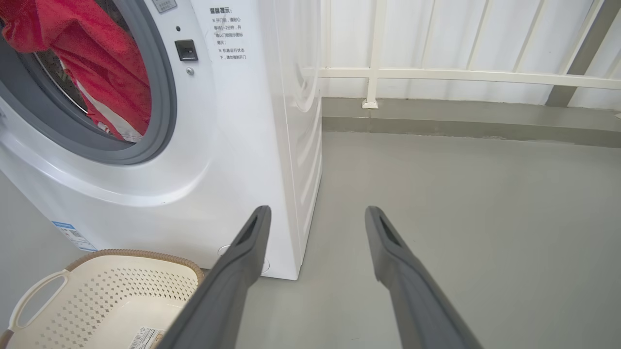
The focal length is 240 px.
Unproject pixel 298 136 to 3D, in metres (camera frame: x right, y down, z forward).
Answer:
(-0.018, -0.062, 0.395)

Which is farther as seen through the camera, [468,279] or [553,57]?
[553,57]

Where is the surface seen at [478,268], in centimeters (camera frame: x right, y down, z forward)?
(37.0, 20.5, 51.4)

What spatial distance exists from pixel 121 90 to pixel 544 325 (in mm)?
815

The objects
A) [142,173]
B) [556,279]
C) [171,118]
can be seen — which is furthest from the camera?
[556,279]

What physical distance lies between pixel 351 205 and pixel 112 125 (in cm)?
57.9

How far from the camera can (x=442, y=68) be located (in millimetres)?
1007

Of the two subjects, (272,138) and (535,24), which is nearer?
(272,138)

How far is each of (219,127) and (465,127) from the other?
3.396 feet

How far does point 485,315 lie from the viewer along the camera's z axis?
0.436 metres

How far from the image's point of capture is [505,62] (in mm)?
945

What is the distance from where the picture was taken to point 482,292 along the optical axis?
0.471m

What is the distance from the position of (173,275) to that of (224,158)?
0.928 feet

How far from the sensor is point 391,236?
0.089 metres

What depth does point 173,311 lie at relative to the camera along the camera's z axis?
1.569 ft

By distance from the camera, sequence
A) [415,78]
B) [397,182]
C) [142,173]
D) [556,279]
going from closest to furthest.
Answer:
[142,173], [556,279], [397,182], [415,78]

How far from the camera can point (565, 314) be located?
0.419m

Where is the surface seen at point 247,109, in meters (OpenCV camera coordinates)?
(-0.071, -0.075, 0.275)

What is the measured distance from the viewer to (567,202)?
0.646m

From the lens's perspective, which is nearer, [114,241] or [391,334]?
[391,334]

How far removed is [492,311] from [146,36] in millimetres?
696

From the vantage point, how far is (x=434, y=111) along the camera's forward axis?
3.424 ft

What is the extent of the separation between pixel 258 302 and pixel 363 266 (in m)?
0.237
